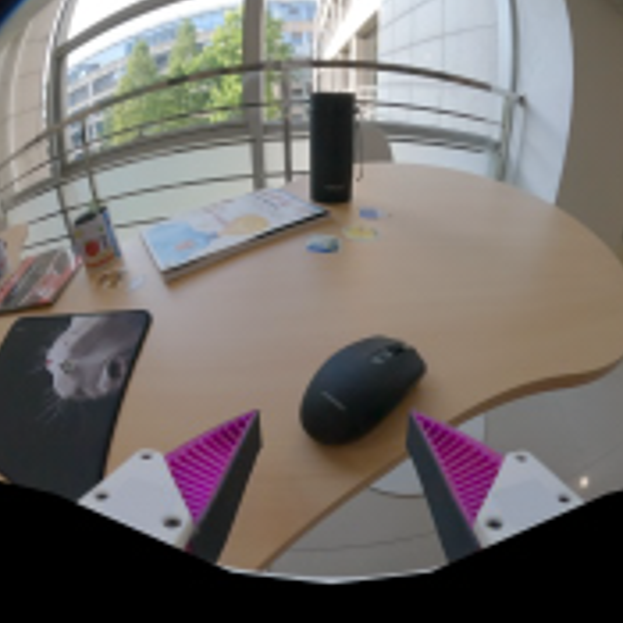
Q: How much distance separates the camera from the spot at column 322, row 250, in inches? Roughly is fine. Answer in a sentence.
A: In camera coordinates, the spot at column 322, row 250 has a depth of 16 in.
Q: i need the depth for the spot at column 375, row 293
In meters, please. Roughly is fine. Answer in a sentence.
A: The spot at column 375, row 293 appears at a camera distance of 0.34 m.
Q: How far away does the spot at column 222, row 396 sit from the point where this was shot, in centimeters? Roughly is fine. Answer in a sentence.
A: Along the camera's viewing axis, the spot at column 222, row 396 is 24 cm out.
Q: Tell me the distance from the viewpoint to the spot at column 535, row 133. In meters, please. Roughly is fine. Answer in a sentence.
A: In this image, the depth of the spot at column 535, row 133 is roughly 1.20 m.
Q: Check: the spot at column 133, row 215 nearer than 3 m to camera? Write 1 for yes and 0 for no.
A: 1
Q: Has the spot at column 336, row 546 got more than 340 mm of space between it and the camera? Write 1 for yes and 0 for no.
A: 1
